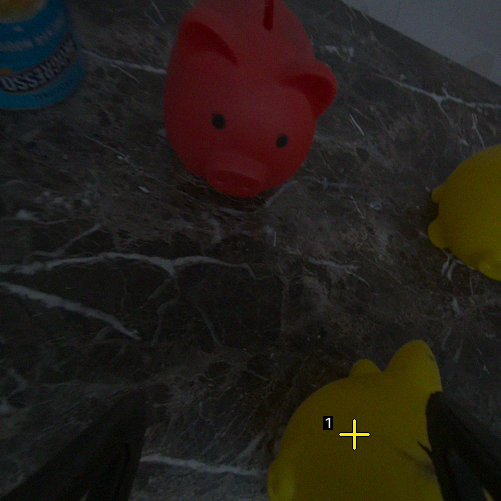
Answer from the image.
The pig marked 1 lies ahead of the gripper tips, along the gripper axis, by 1.3cm.
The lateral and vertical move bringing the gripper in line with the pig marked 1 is 3.1cm right and 3.4cm down.
